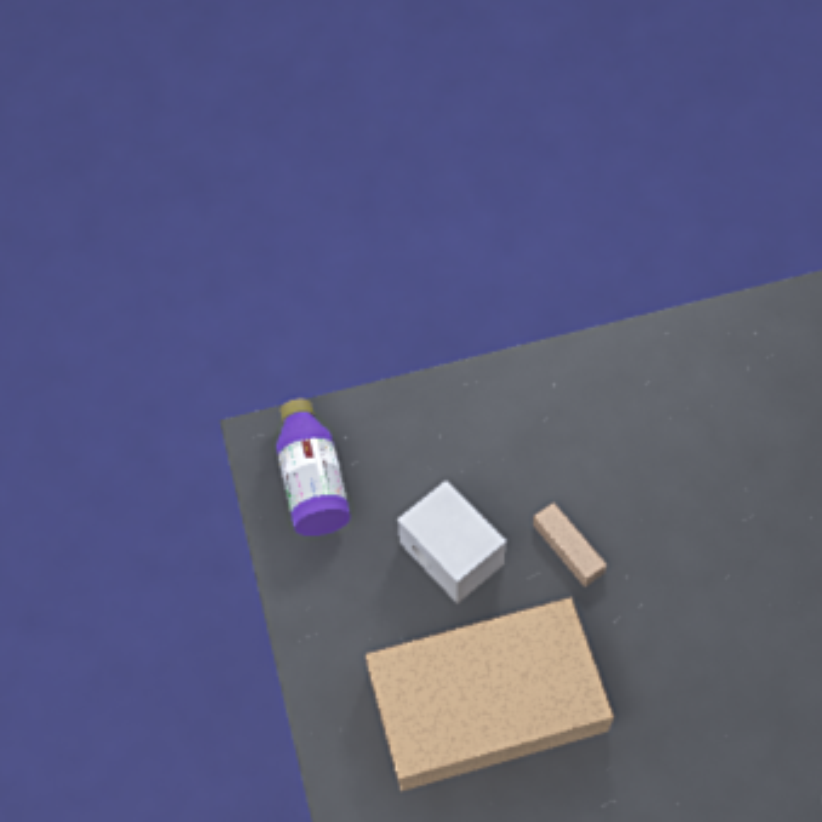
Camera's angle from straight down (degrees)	29°
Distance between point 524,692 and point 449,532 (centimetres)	15 cm
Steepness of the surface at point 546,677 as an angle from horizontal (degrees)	0°
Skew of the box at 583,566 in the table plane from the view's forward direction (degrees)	32°
